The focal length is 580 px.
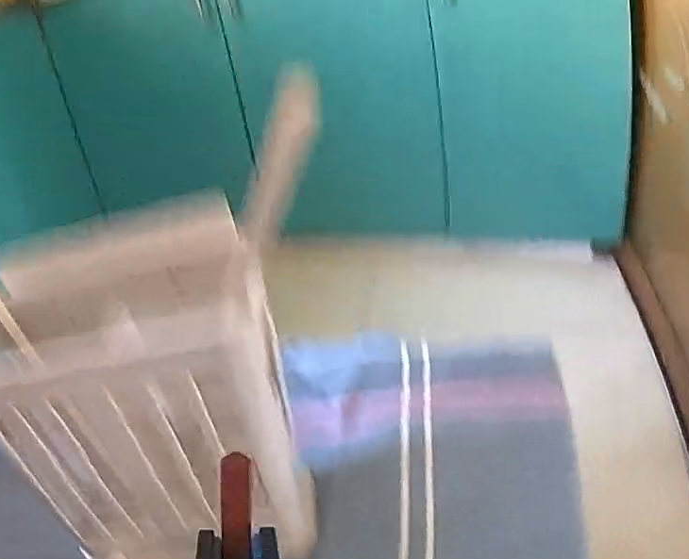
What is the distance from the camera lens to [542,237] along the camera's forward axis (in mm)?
1288

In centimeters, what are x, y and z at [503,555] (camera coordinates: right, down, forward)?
(8.4, 13.2, 25.8)

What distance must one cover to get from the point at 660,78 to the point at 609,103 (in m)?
0.144

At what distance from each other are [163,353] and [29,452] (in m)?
0.098

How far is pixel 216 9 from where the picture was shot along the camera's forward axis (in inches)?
42.82

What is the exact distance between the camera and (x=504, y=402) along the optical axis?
341 millimetres

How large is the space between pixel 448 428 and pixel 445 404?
0.72 inches

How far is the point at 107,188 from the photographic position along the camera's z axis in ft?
4.368

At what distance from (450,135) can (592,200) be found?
1.136ft

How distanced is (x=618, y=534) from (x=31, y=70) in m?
1.394

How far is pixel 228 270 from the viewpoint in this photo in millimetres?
264

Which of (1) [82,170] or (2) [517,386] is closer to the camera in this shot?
(2) [517,386]

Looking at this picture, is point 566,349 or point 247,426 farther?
point 566,349

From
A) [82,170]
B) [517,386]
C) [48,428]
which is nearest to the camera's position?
[48,428]

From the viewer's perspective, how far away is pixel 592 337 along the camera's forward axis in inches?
42.40

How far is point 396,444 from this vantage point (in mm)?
326

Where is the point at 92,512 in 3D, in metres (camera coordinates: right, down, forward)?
(-0.129, 0.118, 0.262)

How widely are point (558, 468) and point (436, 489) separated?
7.1 centimetres

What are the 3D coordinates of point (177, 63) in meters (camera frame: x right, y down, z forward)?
(-0.333, -0.478, 1.158)

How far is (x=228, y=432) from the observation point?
23.7 cm

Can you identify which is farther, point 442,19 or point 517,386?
point 442,19

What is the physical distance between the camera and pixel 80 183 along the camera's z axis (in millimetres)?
1247

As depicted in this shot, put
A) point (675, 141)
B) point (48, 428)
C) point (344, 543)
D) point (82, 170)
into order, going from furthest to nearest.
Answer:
1. point (82, 170)
2. point (675, 141)
3. point (344, 543)
4. point (48, 428)
